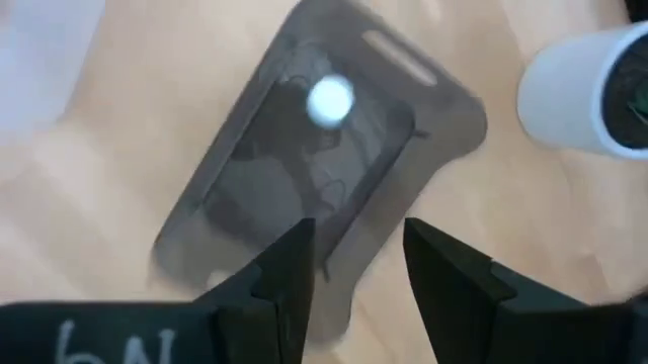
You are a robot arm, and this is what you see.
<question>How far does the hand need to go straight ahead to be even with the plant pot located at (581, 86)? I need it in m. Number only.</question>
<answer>0.164</answer>
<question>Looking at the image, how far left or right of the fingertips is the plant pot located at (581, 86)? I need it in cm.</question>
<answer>right 18.8</answer>
